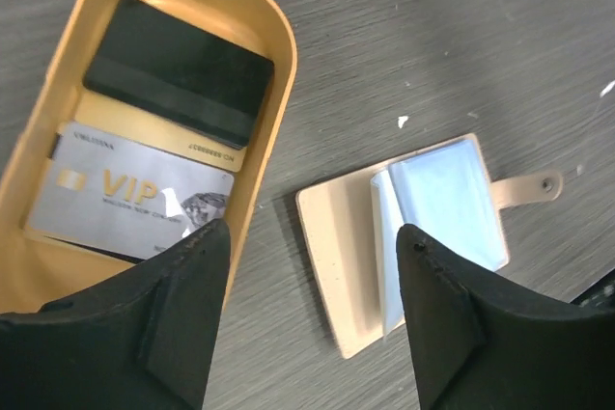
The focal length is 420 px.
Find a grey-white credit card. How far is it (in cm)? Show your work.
Location: (126, 198)
Endpoints: (113, 253), (148, 147)
Apparent span = √((148 − 113)² + (253 − 147)²) = 112 px
Actual span ≈ 5.6 cm
Depth = focal length × actual span ÷ apparent span = 420 × 5.6 ÷ 112 = 21.0 cm
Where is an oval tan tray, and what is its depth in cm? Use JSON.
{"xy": [27, 272], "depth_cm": 19.7}
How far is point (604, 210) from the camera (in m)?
0.37
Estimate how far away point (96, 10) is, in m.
0.20
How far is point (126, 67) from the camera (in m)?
0.21
